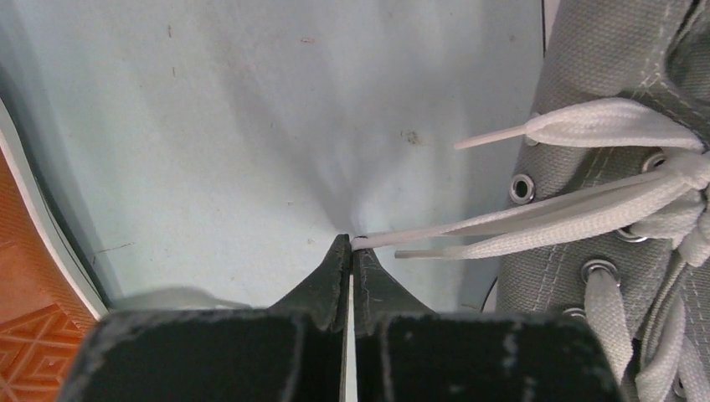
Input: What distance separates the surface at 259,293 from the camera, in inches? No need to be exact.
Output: Estimated at 7 inches.
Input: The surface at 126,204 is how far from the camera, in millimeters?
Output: It's 176 millimeters away.
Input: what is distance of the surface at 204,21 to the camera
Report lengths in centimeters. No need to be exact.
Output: Roughly 14 centimeters.
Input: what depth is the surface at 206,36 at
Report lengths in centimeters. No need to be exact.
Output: Looks like 14 centimeters.
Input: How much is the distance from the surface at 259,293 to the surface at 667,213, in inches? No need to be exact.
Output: Around 6 inches.
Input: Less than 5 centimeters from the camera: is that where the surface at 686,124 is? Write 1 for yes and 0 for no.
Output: 0
